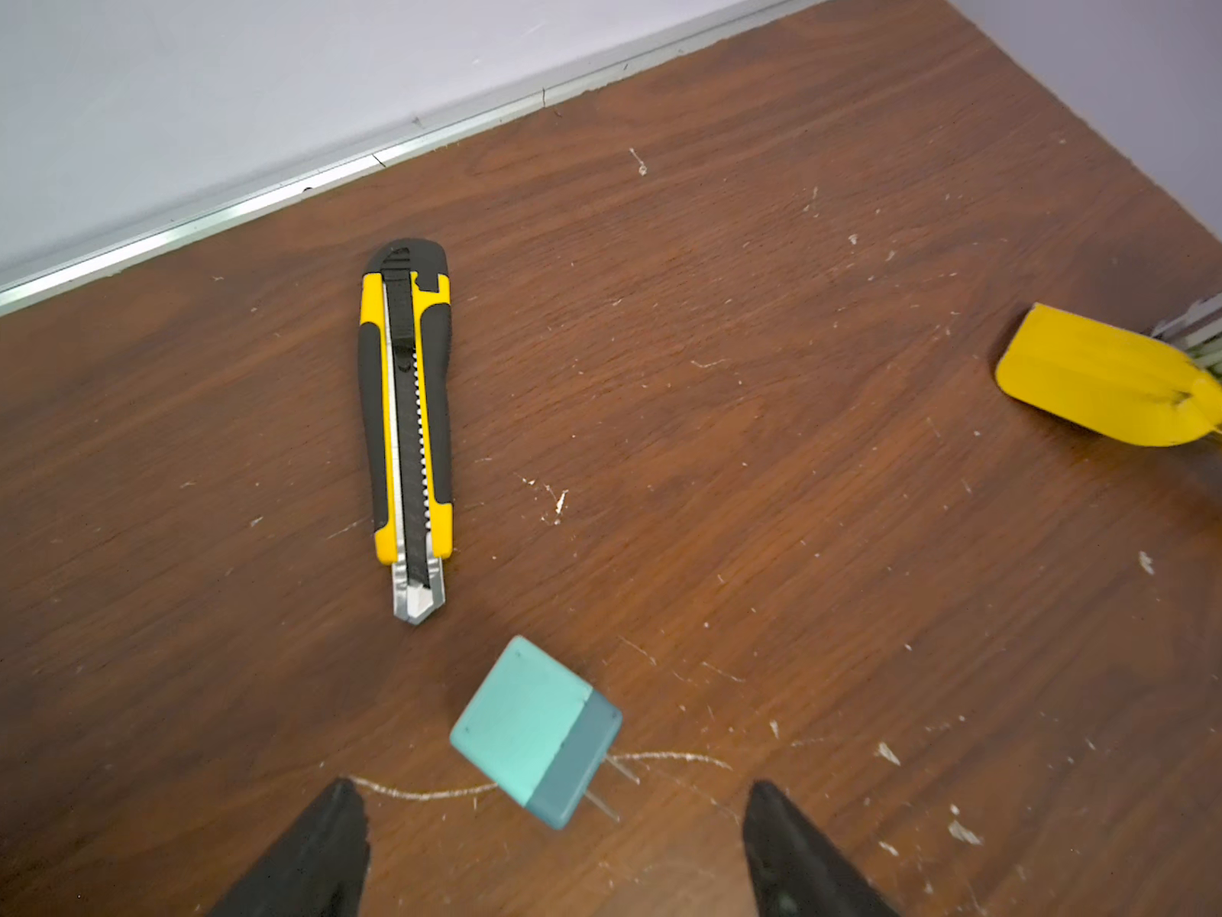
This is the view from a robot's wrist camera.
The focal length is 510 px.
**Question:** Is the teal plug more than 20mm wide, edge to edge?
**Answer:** yes

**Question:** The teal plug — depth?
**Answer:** ~168mm

